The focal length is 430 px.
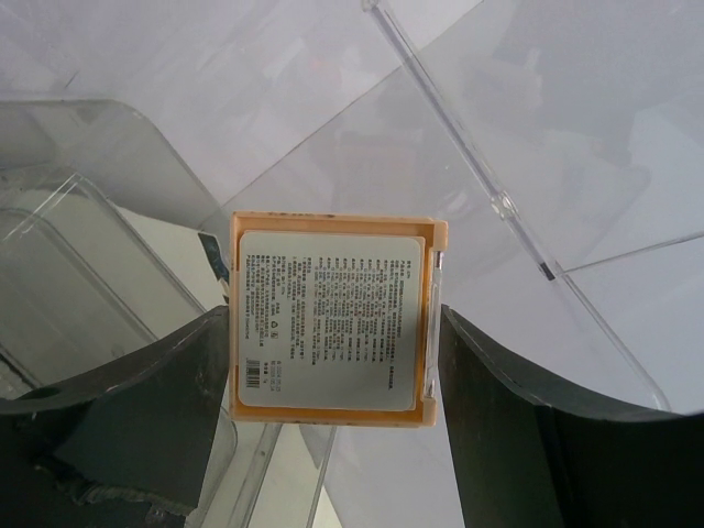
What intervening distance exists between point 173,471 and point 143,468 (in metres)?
0.015

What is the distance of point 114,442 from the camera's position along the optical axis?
0.246 ft

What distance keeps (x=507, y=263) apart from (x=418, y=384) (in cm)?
34.2

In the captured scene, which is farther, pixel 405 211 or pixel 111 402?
pixel 405 211

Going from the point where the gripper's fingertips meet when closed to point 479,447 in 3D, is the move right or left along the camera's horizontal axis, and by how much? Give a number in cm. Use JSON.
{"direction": "right", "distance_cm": 3.6}

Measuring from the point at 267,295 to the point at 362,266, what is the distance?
1.23 inches

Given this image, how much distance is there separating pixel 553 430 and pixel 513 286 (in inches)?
15.79

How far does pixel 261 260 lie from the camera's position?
0.137m

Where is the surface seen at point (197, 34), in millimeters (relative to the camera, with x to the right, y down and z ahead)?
(-135, -206, 371)

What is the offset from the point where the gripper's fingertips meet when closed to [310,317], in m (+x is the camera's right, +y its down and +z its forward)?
(-0.007, -0.002, -0.013)

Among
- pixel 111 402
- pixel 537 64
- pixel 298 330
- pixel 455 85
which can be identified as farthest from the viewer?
pixel 455 85

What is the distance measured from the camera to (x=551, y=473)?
0.210 feet

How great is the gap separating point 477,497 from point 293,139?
1.694 feet

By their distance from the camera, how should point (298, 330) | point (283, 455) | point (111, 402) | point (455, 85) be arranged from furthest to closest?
point (455, 85) > point (283, 455) > point (298, 330) > point (111, 402)

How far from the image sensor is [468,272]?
46.2 cm

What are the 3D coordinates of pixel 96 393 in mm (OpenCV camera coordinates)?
(-45, 22, 75)

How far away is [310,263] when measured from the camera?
0.137 meters

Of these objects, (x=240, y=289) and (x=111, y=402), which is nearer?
(x=111, y=402)

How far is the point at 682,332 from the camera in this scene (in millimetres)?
378

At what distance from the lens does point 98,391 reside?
77 millimetres

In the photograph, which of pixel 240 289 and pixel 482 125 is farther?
pixel 482 125

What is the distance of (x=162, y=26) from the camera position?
1.155 ft

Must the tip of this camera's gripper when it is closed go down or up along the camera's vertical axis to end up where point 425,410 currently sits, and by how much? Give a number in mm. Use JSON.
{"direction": "down", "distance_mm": 28}

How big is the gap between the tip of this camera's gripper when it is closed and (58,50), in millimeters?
342

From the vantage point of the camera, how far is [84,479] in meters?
0.067

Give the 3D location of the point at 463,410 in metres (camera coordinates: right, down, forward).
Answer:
(0.029, 0.037, 0.113)

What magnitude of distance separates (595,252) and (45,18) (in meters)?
0.497
